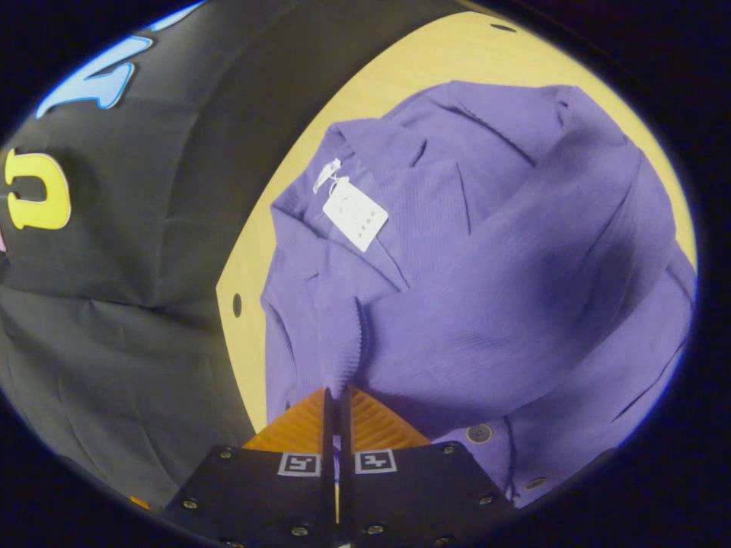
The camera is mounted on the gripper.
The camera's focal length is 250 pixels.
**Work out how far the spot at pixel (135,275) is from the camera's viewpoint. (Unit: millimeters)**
Looks like 500 millimeters.

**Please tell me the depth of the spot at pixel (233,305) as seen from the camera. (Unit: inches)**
Depth: 18.8 inches.

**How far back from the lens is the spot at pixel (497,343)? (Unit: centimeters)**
It's 11.5 centimeters away.

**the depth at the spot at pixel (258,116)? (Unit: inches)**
About 11.7 inches from the camera.

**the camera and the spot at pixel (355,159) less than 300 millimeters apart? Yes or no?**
yes

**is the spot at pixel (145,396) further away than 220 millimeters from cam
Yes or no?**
yes

